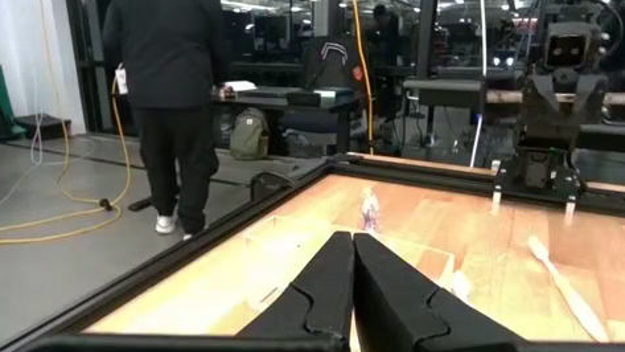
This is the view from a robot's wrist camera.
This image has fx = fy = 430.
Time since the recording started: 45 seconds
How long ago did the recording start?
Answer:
45 seconds ago
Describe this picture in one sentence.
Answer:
A robot gripper reaches over a wooden tabletop holding a shallow tray and a few small items, while someone in dark clothes stands with their back turned near a desk in a workshop-like room.
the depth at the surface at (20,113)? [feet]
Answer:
Looks like 15.3 ft.
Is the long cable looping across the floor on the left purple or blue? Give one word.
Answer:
Yellow
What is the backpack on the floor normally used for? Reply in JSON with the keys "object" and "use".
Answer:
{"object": "backpack", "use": "carrying belongings"}
